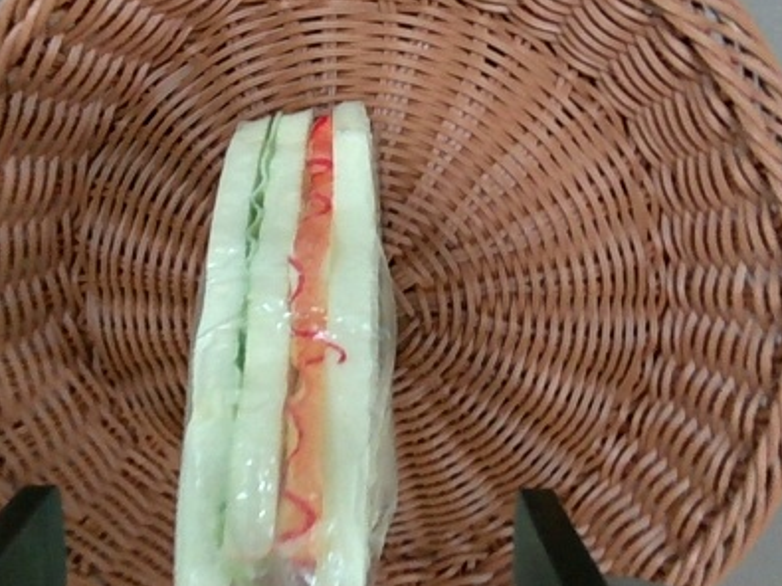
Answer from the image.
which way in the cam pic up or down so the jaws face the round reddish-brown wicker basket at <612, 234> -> Up
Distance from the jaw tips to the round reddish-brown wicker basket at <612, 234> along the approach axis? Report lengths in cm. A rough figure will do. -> 11 centimetres
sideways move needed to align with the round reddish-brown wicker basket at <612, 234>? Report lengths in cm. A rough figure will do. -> Right 10 centimetres
